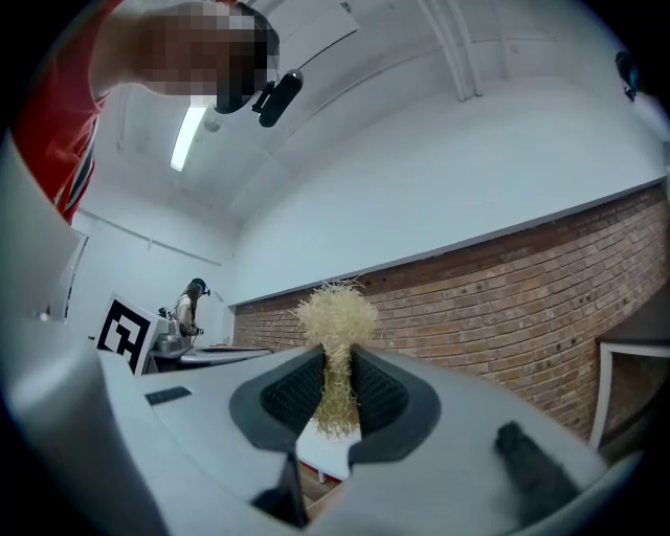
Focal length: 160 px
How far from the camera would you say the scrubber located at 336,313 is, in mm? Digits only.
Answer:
100
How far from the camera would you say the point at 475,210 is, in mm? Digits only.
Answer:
686
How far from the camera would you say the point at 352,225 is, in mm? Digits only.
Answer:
1201
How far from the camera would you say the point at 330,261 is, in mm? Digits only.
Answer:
1222
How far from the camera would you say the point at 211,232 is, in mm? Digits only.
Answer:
2511
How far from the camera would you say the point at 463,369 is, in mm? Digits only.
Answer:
607
